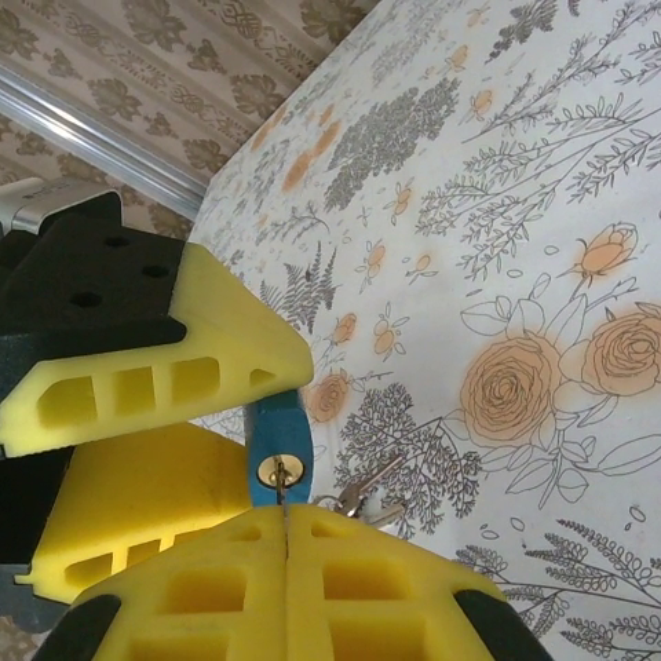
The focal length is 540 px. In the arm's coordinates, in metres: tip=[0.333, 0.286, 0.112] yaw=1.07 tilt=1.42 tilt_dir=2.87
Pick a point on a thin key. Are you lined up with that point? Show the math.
Thin key: at (282, 490)
Spot straight below the gripper: (613, 645)
Offset right in the image ≈ -0.015 m
Offset up in the image ≈ 0.021 m
Image right, in the arm's axes = (cos(yaw), sin(yaw)) = (cos(1.07), sin(1.07)) = (0.480, 0.877)
Image up, in the arm's axes = (-sin(yaw), cos(yaw)) = (-0.877, 0.480)
Move = offset right * image right + offset up * image up = -0.015 * (0.480, 0.877) + 0.021 * (-0.877, 0.480) = (-0.026, -0.003) m
Goal = tip + move = (0.333, 0.286) + (-0.026, -0.003) = (0.307, 0.283) m
Distance to move = sqrt((-0.026)^2 + (-0.003)^2) = 0.026 m
Lined up (within 0.02 m)? 0.026 >= 0.02, so no
